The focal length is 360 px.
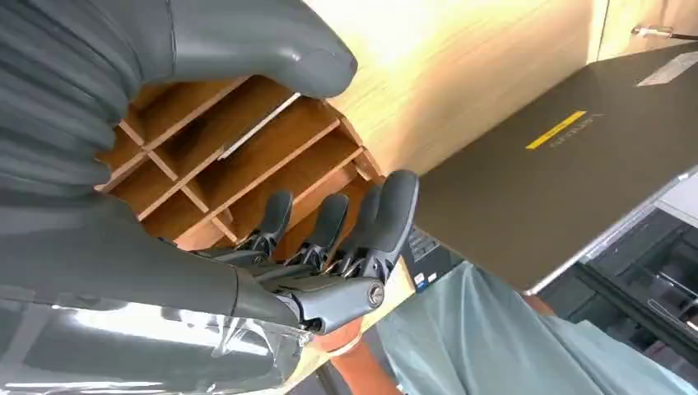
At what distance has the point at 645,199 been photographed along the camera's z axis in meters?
0.221

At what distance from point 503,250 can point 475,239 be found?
32mm

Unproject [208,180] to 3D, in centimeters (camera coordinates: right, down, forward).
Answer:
(-9.4, -1.3, 23.7)

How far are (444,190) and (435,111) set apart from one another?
3.62 inches

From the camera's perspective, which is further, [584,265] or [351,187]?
[584,265]

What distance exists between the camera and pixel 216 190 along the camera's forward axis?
0.739 ft

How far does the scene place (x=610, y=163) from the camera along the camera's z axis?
26.9 centimetres

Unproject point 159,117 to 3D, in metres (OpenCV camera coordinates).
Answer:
(-0.113, -0.049, 0.210)

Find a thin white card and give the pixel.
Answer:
(258,124)

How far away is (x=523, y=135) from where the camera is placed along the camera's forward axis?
0.394 m

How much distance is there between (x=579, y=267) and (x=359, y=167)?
166.43 inches

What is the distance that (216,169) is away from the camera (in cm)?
24.1

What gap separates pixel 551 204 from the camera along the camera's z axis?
0.874 ft

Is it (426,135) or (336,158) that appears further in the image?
(426,135)

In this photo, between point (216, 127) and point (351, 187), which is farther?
point (351, 187)

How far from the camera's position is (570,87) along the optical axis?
44.1cm

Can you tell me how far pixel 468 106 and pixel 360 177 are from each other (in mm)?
211

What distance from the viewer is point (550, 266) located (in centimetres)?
21.7
